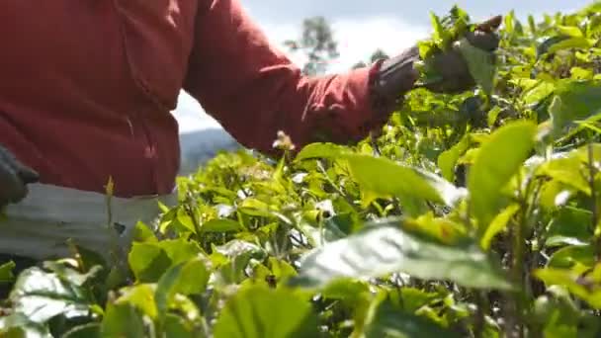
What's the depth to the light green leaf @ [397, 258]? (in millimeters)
Estimated at 717 mm.
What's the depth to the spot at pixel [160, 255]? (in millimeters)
Estimated at 907 mm.
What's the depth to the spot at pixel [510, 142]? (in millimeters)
Estimated at 739 mm.
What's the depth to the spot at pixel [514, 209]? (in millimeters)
Estimated at 763 mm.
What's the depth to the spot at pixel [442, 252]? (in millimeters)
Estimated at 724 mm.
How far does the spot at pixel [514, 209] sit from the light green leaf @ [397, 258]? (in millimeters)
approx 84 mm
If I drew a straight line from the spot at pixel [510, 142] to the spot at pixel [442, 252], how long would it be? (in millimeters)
Best guess: 70 mm.
